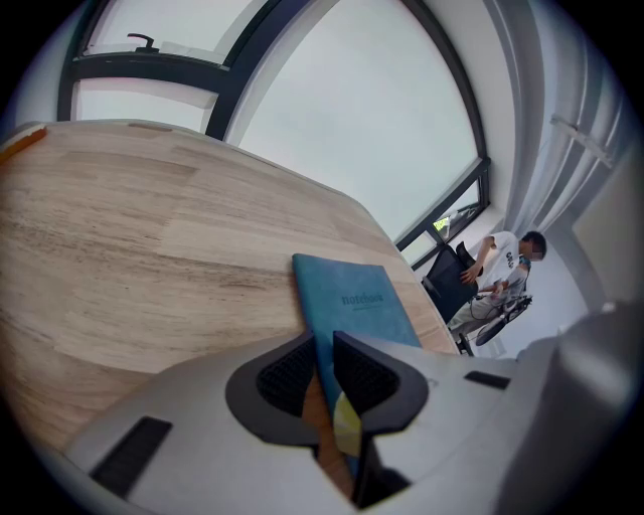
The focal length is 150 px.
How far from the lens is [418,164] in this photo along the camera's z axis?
0.855 metres

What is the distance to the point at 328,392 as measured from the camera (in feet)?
0.267

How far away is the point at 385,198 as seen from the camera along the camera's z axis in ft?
3.404

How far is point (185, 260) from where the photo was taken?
0.090 metres

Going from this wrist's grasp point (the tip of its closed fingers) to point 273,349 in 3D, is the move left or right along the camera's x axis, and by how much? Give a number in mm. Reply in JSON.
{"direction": "left", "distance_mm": 36}

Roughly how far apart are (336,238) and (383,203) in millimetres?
1020

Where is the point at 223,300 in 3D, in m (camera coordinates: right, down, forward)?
(-0.066, 0.029, 0.091)

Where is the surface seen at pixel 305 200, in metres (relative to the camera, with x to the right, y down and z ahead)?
(-0.029, -0.108, 0.276)

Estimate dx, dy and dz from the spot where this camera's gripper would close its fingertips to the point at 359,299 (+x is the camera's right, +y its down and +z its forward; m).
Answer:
(0.033, -0.009, 0.046)

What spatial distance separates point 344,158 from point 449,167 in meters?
0.954

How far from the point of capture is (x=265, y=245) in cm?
14.6

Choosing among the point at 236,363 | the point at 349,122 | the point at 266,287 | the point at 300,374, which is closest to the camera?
the point at 236,363

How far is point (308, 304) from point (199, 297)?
3.12 inches

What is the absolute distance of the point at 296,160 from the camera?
693 mm

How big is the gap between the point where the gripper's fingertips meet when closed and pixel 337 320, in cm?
1.5

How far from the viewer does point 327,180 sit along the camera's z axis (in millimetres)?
827

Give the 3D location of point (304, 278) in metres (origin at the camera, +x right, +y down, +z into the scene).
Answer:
(-0.015, 0.019, 0.134)

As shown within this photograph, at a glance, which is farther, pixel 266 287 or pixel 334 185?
pixel 334 185

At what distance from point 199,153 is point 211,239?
0.208 metres

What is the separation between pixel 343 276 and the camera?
0.543 feet

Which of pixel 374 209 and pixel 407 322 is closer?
pixel 407 322

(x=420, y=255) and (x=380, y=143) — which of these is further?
(x=420, y=255)

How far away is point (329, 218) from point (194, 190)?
217 millimetres

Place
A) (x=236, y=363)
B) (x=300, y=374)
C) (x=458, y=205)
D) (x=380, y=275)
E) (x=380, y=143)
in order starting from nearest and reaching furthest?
(x=236, y=363) < (x=300, y=374) < (x=380, y=275) < (x=380, y=143) < (x=458, y=205)

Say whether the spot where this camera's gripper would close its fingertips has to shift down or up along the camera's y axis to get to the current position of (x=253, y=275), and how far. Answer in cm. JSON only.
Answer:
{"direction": "up", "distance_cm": 3.9}

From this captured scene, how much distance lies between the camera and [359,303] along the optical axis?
0.152 metres

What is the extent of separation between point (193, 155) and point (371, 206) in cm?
109.0
